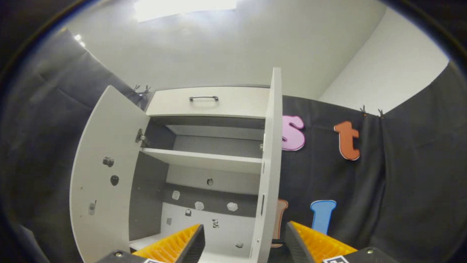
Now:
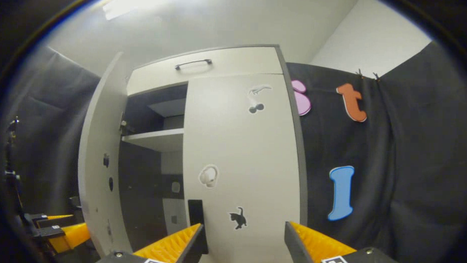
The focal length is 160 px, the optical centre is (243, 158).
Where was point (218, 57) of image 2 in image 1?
[225, 95]
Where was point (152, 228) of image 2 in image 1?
[146, 225]
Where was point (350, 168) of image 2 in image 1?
[333, 202]
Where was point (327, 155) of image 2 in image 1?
[311, 188]
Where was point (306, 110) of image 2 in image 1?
[299, 146]
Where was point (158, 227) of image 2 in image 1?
[153, 225]
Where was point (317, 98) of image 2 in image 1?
[312, 135]
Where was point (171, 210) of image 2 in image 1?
[168, 212]
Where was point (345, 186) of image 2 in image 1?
[325, 217]
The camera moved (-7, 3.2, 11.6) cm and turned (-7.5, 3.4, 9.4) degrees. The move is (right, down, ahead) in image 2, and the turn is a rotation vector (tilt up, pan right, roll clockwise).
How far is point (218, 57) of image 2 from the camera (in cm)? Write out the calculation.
Same point in image 1: (225, 95)
Lens distortion: too large to triangulate
Depth by eye: about 40.1 cm
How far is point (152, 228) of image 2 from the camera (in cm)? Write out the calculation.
Same point in image 1: (146, 225)
Lens distortion: too large to triangulate
Depth by eye: about 50.3 cm
